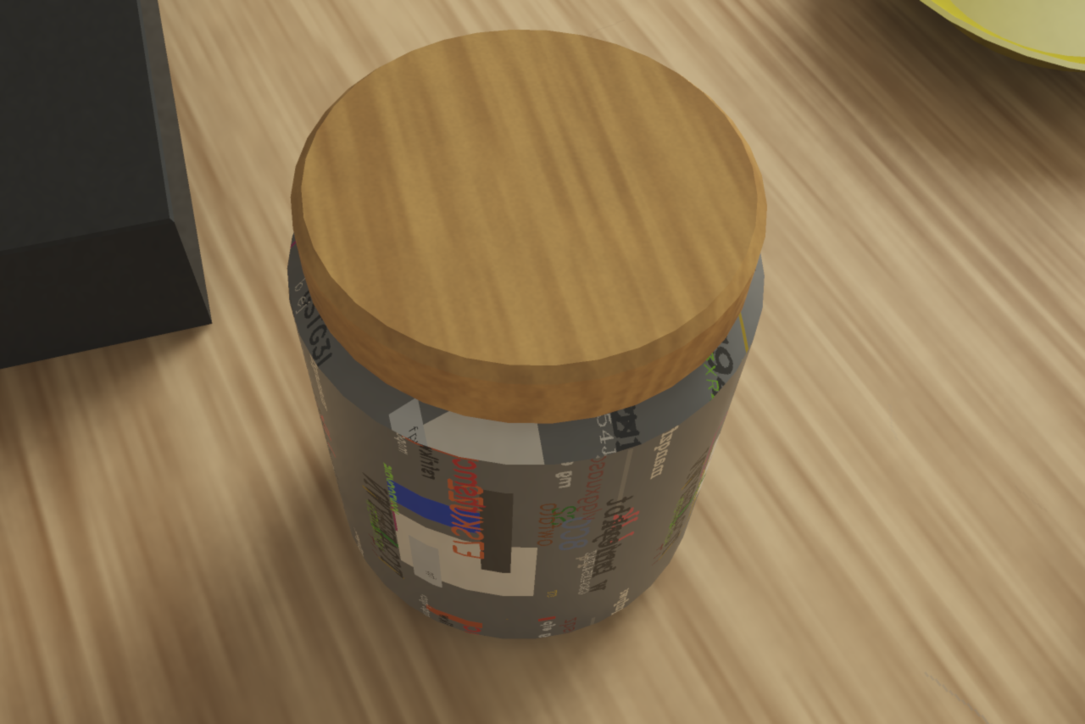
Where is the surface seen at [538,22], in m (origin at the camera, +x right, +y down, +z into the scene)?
(-0.001, -0.115, 0.358)

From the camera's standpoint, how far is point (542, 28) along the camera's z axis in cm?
35.7

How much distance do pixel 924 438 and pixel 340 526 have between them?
149 millimetres

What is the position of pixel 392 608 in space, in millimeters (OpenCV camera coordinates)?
(-34, 56, 241)

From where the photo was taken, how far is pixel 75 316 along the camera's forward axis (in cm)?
26.4

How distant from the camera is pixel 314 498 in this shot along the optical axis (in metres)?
0.256

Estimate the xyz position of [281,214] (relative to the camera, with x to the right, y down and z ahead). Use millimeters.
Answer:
(-76, -43, 306)

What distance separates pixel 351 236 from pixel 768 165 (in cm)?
19.3

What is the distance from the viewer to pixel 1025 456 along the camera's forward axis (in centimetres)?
27.0

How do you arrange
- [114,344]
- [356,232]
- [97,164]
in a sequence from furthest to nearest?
[114,344] > [97,164] > [356,232]

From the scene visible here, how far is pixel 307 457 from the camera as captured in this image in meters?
0.262

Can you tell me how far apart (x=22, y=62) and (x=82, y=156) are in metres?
0.041

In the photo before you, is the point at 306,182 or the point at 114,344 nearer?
the point at 306,182

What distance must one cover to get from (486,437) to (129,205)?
0.133 metres

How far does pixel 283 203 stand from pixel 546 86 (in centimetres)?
14.5

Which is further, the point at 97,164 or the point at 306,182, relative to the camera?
the point at 97,164

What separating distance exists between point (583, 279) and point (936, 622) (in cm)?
13.9

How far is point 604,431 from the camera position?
0.545 feet

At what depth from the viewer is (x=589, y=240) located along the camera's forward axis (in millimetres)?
166

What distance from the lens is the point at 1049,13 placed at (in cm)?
36.5

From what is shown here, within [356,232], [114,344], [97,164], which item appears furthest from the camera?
[114,344]

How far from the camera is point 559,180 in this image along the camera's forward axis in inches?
6.79
